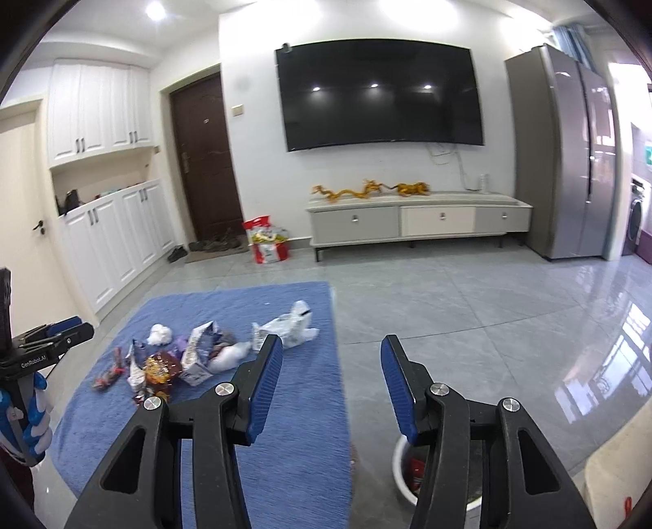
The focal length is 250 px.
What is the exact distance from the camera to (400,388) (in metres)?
0.090

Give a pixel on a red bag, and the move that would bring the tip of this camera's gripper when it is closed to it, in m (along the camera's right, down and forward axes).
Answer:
(269, 248), offset (-0.466, -0.254, 1.739)

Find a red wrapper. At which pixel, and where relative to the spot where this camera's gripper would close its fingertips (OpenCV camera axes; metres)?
(416, 472), offset (0.197, 0.419, 0.297)

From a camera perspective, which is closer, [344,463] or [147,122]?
[344,463]

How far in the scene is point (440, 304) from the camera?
1.190m

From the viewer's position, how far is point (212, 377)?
1.155ft

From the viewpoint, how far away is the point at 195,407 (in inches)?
2.52

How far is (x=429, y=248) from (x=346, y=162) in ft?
2.959

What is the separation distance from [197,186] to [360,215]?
2.009m

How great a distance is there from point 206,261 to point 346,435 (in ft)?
7.646

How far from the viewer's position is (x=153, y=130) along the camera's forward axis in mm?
1896

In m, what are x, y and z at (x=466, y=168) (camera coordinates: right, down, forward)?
(1.090, -0.872, 1.673)

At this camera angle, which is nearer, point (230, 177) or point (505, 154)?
point (505, 154)

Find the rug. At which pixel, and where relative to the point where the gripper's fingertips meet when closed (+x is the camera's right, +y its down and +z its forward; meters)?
(285,407), offset (-0.062, 0.139, 0.172)

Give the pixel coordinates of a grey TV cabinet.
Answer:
(408, 224)

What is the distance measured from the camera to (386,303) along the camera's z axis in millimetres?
1268

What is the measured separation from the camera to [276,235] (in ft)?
5.988

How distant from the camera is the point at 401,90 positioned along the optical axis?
1.380 meters

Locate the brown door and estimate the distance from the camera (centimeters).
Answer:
[204, 163], 232.7 centimeters

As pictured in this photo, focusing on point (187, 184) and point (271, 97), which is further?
point (187, 184)

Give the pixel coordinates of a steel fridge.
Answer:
[571,155]

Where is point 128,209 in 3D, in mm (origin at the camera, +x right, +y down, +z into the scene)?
(-1916, -639, 1731)

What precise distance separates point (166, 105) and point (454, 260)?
328.4cm
